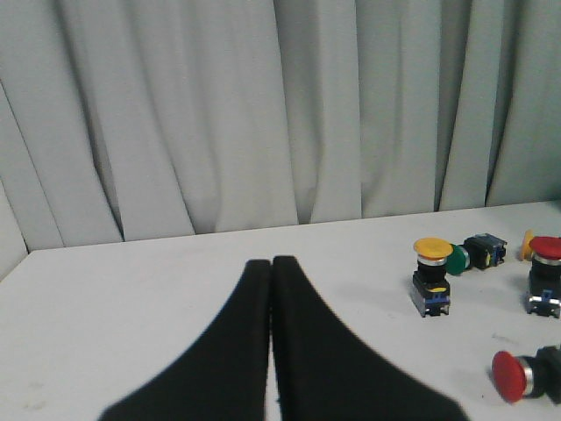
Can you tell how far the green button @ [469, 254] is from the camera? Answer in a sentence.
The depth of the green button @ [469, 254] is 55.1 centimetres.
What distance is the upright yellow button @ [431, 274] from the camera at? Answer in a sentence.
From the viewpoint of this photo, the upright yellow button @ [431, 274] is 45.0 centimetres away.
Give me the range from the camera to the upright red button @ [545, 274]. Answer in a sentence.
From the look of it, the upright red button @ [545, 274] is 45.0 centimetres from the camera.
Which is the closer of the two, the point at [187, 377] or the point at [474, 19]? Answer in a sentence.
Of the point at [187, 377] and the point at [474, 19], the one in front from the camera's view is the point at [187, 377].
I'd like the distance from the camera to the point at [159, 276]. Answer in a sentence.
The estimated depth of the point at [159, 276] from the camera is 59.4 centimetres.
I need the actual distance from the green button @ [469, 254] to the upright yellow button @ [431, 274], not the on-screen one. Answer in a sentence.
The distance from the green button @ [469, 254] to the upright yellow button @ [431, 274] is 13.1 centimetres.
